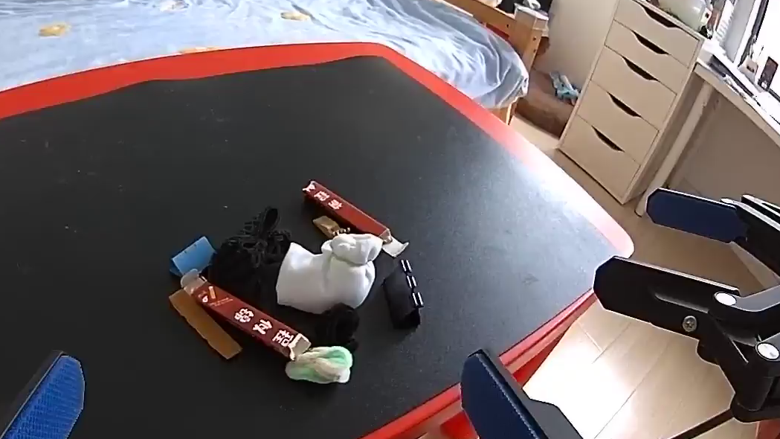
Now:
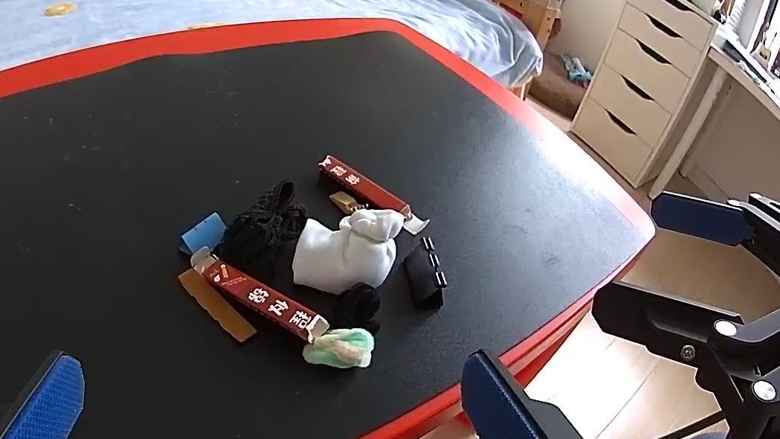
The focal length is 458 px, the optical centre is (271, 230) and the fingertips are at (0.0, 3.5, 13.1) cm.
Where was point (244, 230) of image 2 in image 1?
[231, 254]
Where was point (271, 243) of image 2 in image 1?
[256, 266]
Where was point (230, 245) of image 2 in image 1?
[217, 267]
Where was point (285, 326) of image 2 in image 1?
[268, 344]
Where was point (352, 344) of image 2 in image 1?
[332, 361]
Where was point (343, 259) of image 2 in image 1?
[324, 281]
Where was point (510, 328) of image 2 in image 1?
[486, 345]
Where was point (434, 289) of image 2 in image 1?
[411, 309]
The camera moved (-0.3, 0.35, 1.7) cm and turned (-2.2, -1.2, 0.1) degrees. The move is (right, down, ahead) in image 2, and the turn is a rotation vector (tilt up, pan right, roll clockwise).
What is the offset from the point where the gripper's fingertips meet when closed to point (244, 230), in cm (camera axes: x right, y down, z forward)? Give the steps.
In image 1: (231, 254)
Lens distortion: small
Without the rotation = (231, 254) rotated by (2.2, 1.2, -0.1) degrees = (241, 236)
Shift in y = 236 − 230 = 6 px, too small to triangulate
Depth ≈ 27.2 cm
Right of the camera = (x − centre x) × depth ÷ focal length = (244 − 271) × 27.2 ÷ 458 = -1.6 cm
Down from the camera = (y − centre y) × depth ÷ focal length = (230 − 230) × 27.2 ÷ 458 = 0.0 cm
Offset = (right, down, depth) − fingertips = (-1.6, 0.0, 27.2) − (0.0, 3.5, 13.1) = (-1.6, -3.5, 14.1) cm
Would closing now pinch that exact spot? no
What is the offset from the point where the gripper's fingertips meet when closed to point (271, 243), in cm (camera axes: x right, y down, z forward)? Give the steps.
In image 1: (256, 266)
Lens distortion: small
Without the rotation = (256, 266) rotated by (2.2, 1.2, -0.1) degrees = (266, 248)
Shift in x = 266 − 271 = -5 px, too small to triangulate
Depth ≈ 27.1 cm
Right of the camera = (x − centre x) × depth ÷ focal length = (271 − 271) × 27.1 ÷ 458 = 0.0 cm
Down from the camera = (y − centre y) × depth ÷ focal length = (243 − 230) × 27.1 ÷ 458 = 0.8 cm
Offset = (right, down, depth) − fingertips = (0.0, 0.8, 27.1) − (0.0, 3.5, 13.1) = (0.0, -2.7, 14.0) cm
Would closing now pinch that exact spot? no
